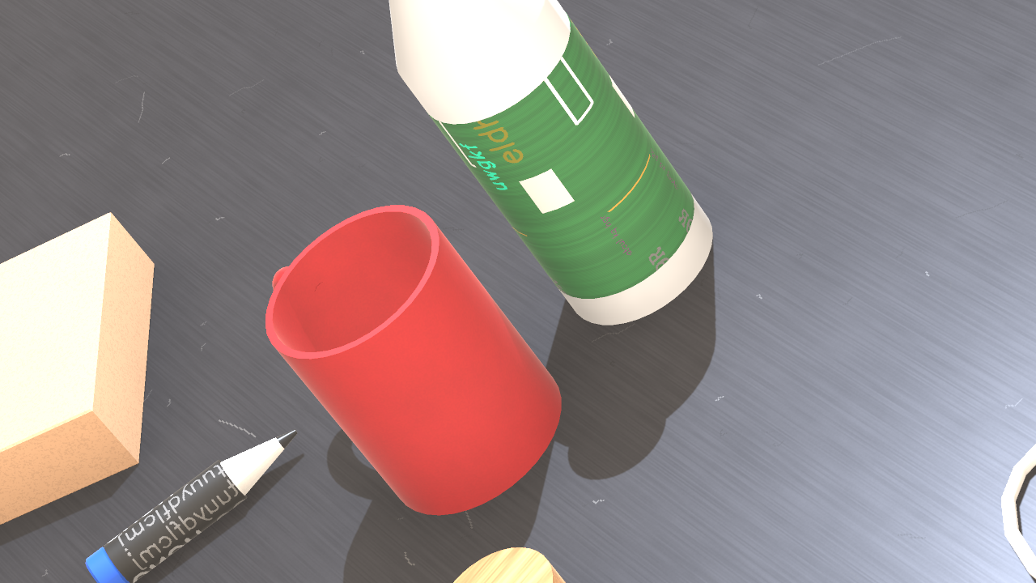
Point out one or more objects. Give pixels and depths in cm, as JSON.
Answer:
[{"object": "marker", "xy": [184, 514], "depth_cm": 135.0}]

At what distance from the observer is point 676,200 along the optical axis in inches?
51.33

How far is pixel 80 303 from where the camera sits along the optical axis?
1.45 metres

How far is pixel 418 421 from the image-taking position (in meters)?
1.26

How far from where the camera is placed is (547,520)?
4.144 feet

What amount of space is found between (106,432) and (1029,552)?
1.394 feet

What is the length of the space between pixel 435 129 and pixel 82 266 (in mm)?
155

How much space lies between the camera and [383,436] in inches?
49.91

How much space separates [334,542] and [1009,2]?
1.051 feet

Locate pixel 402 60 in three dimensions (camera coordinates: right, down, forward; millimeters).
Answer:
(-40, -81, 1254)

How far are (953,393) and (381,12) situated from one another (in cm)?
43.3

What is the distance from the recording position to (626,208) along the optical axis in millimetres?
1285

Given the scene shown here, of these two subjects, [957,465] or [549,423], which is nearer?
[957,465]

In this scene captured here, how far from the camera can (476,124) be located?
4.113ft

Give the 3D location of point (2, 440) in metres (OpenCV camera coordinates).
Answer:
(-0.204, 0.059, 1.410)

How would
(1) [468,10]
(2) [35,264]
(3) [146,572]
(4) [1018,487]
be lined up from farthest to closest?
1. (2) [35,264]
2. (3) [146,572]
3. (1) [468,10]
4. (4) [1018,487]

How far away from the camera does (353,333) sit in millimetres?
1311

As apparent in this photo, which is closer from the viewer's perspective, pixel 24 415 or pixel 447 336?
pixel 447 336
